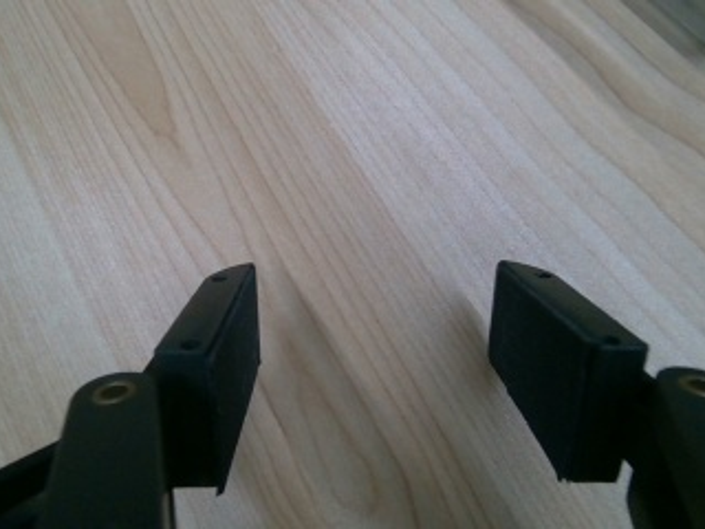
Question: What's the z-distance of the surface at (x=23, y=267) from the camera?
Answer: Roughly 11.9 cm from the viewpoint.

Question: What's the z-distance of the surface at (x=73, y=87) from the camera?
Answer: Roughly 13.3 cm from the viewpoint.

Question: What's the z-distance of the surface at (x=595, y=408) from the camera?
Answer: Roughly 6.8 cm from the viewpoint.

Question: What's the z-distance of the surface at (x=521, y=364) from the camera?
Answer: Roughly 8.4 cm from the viewpoint.

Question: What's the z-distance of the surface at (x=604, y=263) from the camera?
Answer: Roughly 11.7 cm from the viewpoint.

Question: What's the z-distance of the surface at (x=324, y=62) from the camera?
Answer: Roughly 13.4 cm from the viewpoint.

